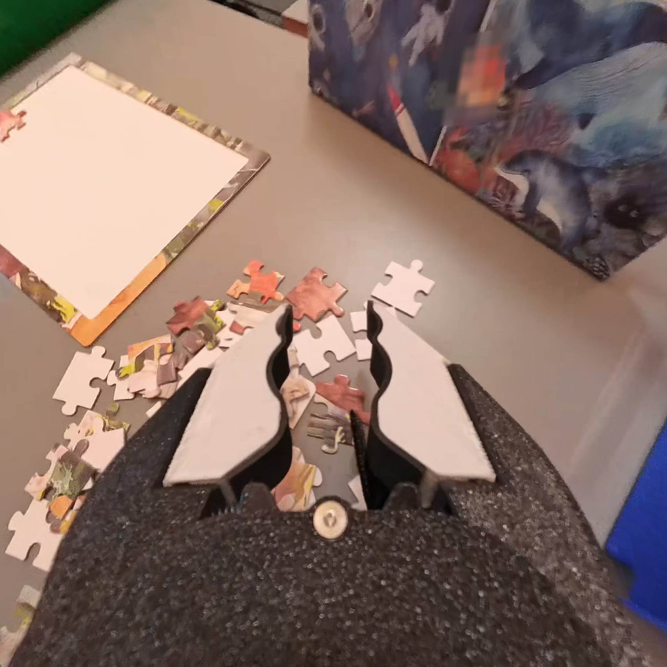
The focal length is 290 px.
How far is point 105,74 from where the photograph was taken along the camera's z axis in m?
0.315

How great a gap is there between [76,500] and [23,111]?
39.5cm

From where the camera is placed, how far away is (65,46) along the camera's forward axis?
338 mm

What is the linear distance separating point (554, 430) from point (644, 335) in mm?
89

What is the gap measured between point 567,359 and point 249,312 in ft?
0.696

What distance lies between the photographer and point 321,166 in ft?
0.821

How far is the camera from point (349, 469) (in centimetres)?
17.2

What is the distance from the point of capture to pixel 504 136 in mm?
190

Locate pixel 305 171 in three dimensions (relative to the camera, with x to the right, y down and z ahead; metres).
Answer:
(-0.024, -0.140, 0.250)

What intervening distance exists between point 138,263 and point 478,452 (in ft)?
0.869

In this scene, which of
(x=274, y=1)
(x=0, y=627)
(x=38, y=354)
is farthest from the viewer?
(x=274, y=1)

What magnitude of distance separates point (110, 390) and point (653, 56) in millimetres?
348

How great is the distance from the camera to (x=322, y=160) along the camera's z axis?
0.252 m

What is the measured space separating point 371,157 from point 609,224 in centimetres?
17.6

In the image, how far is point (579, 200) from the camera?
180 millimetres

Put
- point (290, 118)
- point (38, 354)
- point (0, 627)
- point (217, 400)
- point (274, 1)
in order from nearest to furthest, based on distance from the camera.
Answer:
point (217, 400)
point (0, 627)
point (38, 354)
point (290, 118)
point (274, 1)

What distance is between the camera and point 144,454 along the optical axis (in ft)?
0.219

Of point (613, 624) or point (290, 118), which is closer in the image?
point (613, 624)

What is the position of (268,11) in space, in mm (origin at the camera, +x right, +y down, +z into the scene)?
(-74, -368, 333)

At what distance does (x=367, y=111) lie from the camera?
9.83 inches

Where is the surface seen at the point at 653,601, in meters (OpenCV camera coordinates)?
(0.126, 0.106, 0.113)

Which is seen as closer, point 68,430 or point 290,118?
point 68,430

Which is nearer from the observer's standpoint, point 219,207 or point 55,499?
point 55,499
